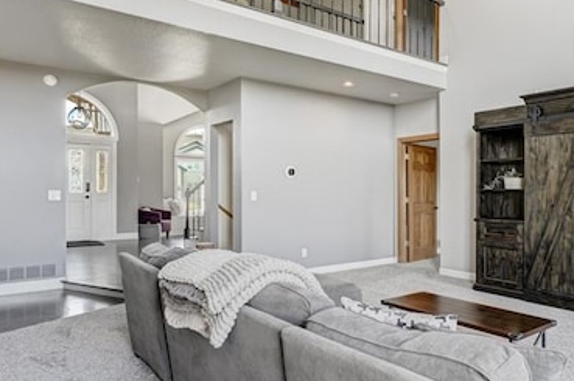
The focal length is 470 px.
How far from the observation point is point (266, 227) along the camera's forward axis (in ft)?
20.0

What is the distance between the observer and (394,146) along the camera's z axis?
7.19 meters

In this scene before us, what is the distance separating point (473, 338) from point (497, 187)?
14.9 feet

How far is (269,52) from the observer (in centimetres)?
477

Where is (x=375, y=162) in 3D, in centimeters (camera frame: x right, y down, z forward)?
(137, -43, 703)

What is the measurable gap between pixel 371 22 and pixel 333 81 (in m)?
1.65

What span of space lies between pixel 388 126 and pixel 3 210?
497cm

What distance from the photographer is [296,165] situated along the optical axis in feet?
20.7

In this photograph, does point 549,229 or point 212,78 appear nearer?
point 549,229

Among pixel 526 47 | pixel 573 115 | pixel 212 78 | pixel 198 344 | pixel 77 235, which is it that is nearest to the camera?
pixel 198 344

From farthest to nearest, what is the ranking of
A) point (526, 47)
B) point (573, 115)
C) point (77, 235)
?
point (77, 235)
point (526, 47)
point (573, 115)

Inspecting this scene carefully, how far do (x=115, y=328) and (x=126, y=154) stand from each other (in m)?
7.23

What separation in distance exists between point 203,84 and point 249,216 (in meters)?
1.92

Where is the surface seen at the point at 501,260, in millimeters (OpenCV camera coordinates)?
(2393, 781, 4928)

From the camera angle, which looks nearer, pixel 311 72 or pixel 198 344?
pixel 198 344

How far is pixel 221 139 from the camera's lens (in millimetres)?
6853

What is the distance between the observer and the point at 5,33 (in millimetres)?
4585

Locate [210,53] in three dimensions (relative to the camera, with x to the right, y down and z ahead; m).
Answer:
(-0.74, -1.39, 4.93)

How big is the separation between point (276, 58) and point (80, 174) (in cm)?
693

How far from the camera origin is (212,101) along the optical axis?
6790mm

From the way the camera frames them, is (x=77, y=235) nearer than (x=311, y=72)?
No

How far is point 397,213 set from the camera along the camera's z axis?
23.5ft

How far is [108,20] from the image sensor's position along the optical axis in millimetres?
4110
